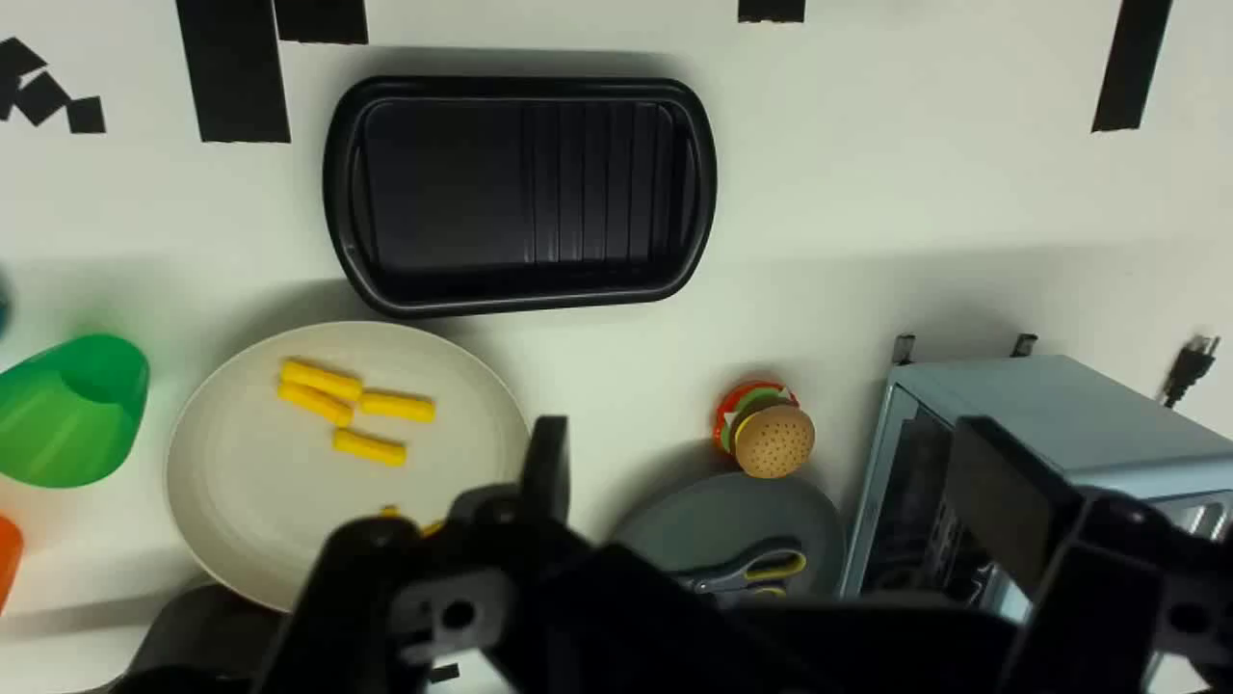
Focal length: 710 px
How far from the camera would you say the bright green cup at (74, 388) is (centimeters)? 43.4
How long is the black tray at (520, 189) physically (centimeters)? 25.4
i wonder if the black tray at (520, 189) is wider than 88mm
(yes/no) Yes
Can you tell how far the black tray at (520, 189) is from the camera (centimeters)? 47.7
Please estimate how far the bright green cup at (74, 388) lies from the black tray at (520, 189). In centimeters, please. 30.1
